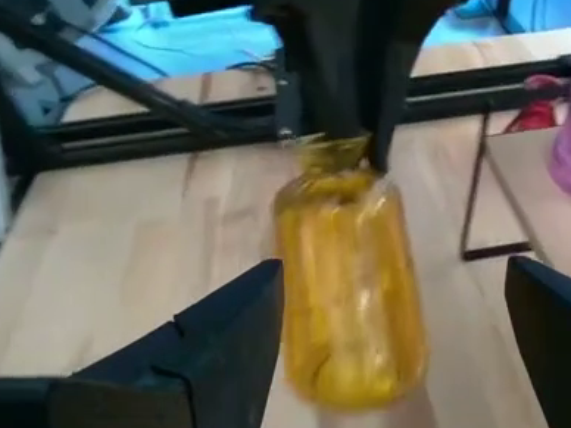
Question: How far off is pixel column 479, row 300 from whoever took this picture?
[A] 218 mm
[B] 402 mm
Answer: [B]

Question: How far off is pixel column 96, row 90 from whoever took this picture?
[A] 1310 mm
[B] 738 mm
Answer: [B]

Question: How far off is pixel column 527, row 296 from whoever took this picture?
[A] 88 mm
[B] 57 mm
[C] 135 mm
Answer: [A]

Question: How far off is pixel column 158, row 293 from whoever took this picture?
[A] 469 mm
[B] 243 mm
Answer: [A]

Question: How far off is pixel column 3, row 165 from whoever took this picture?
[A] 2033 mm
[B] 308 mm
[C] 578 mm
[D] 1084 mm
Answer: [C]

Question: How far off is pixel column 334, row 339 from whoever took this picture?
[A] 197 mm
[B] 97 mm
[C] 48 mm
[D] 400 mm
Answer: [A]

